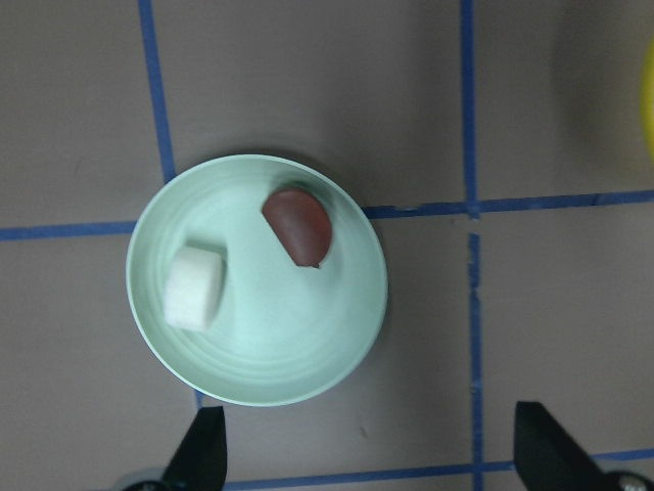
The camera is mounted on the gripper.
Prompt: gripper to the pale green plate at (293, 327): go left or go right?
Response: left

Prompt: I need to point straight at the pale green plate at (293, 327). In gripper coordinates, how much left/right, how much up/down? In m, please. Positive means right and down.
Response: -0.044, 0.037

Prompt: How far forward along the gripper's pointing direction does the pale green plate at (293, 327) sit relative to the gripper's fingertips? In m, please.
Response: 0.234

